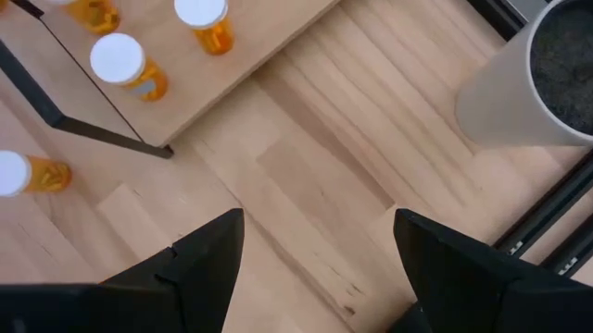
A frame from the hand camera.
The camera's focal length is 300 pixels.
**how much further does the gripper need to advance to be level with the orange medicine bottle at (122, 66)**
~17.8 cm

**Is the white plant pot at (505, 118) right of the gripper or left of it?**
Right

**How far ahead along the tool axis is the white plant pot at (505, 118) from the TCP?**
~18.9 cm

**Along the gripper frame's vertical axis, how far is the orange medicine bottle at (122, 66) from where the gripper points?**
4.7 cm up

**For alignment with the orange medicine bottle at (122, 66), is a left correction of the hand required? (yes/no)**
Yes

